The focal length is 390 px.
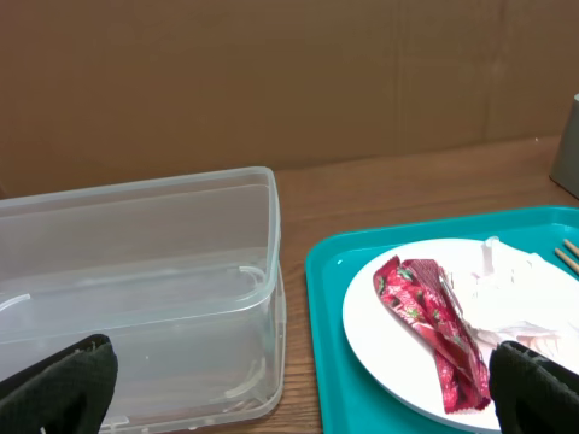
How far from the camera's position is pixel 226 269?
1.274 ft

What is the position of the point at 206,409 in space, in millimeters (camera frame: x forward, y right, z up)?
(245, -51, -120)

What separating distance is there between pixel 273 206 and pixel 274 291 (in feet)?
0.29

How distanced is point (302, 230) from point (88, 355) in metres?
0.37

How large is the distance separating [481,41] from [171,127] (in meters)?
0.45

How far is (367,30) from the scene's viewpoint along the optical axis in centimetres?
51.6

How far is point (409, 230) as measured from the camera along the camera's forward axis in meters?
0.40

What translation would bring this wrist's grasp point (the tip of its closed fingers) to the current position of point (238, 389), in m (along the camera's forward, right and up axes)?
(0.156, -0.035, -0.077)

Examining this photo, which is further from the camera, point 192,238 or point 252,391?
point 192,238

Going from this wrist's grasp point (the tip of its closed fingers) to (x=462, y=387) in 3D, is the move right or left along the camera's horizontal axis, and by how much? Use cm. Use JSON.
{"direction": "right", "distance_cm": 10.4}

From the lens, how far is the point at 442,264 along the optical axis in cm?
34.1

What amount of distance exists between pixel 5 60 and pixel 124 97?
6.04 inches

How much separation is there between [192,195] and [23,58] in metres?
0.37

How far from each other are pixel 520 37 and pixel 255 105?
14.99 inches

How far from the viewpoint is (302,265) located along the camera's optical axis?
0.40m

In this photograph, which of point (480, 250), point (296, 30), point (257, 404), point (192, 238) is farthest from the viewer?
point (296, 30)

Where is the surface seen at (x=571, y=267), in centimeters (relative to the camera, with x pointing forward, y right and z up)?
(33.5, 25.1, -4.5)

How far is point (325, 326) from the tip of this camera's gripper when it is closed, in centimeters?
22.6

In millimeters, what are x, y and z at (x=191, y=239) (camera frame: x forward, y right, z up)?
(381, -94, -22)

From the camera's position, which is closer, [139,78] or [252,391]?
[252,391]

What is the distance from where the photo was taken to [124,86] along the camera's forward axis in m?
0.55

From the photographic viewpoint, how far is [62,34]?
513mm

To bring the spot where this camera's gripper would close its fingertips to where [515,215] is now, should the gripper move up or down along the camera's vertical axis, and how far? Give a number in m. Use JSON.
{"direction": "up", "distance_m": 0.036}

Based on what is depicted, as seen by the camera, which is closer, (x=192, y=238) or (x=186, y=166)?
(x=192, y=238)

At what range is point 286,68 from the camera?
539mm

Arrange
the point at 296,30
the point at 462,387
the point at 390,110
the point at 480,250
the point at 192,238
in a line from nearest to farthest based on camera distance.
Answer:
1. the point at 462,387
2. the point at 480,250
3. the point at 192,238
4. the point at 296,30
5. the point at 390,110

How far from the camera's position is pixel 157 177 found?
0.62 meters
